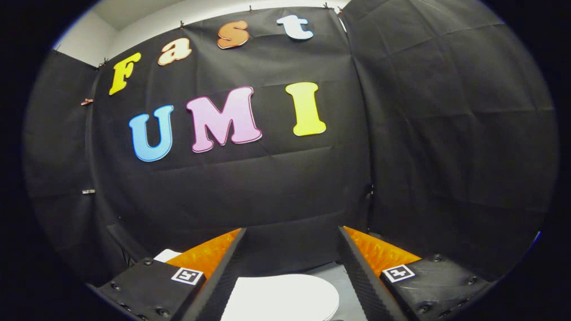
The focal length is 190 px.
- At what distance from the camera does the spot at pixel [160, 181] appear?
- I'd estimate 820 millimetres.
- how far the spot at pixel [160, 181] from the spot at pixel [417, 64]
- I get 1370 millimetres.
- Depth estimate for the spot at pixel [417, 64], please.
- It's about 516 millimetres away.
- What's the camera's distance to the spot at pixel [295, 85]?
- Roughly 831 millimetres.
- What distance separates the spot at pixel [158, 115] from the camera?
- Around 819 millimetres.
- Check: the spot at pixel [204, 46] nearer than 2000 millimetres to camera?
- Yes
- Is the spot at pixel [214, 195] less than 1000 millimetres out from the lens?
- Yes
